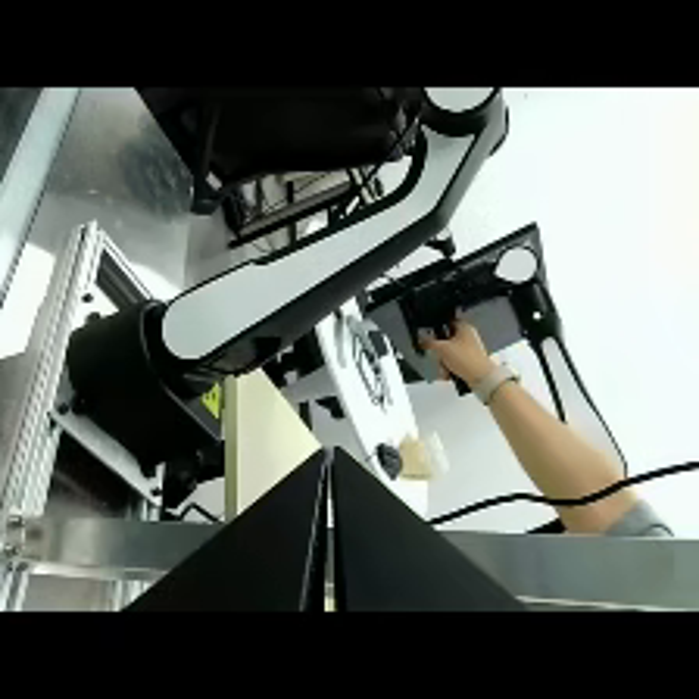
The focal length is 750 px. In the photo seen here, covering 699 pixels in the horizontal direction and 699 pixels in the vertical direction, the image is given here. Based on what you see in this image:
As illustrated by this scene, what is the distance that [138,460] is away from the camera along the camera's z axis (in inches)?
25.13

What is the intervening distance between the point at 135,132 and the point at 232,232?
2325 millimetres

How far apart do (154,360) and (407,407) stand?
163.6cm

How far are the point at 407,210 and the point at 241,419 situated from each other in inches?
14.34

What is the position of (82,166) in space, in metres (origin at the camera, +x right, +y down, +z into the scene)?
(-0.248, -0.199, 0.766)

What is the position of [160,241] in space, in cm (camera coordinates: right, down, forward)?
(-19.7, -14.3, 89.6)

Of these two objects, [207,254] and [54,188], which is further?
[207,254]

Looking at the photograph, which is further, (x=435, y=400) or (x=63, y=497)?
(x=435, y=400)

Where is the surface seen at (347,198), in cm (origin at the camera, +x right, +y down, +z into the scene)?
(8.7, -64.3, 295.5)

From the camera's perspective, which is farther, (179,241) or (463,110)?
(179,241)

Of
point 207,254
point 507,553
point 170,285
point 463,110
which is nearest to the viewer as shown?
point 507,553

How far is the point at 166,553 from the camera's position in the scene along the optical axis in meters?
0.42

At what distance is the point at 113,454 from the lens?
1.988 ft

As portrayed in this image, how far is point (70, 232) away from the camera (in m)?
0.70

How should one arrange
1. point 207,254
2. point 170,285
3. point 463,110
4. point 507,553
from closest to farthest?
point 507,553, point 463,110, point 170,285, point 207,254

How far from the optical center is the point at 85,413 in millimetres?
586

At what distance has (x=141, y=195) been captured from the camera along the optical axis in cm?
88.8

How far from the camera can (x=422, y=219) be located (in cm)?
55.3

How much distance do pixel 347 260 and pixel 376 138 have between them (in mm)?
1242

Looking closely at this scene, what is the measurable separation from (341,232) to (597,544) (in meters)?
0.30

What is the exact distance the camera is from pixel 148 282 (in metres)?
0.82

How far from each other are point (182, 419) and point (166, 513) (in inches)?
5.04

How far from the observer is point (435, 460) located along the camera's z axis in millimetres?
1723
